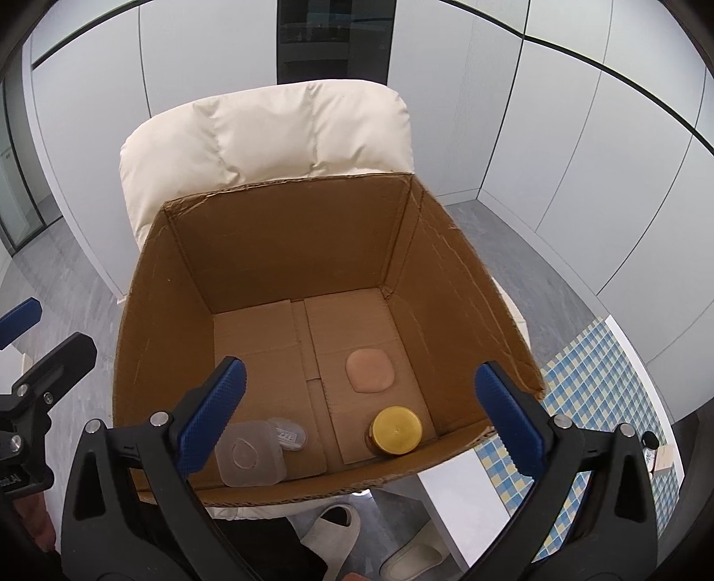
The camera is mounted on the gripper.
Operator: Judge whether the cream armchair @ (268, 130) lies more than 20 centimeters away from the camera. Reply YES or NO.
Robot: YES.
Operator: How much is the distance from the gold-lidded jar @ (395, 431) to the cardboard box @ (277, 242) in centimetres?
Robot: ~25.9 centimeters.
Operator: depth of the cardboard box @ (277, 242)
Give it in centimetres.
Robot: ~32.4 centimeters.
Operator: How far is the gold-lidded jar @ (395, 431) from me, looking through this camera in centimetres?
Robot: ~26.2 centimeters.
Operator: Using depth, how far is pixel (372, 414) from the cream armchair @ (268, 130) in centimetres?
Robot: ~45.1 centimeters.
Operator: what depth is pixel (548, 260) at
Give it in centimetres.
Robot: ~118.1 centimeters.
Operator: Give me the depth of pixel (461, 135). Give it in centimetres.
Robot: ~108.3 centimeters.
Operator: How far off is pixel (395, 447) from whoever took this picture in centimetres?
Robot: ~25.0 centimeters.
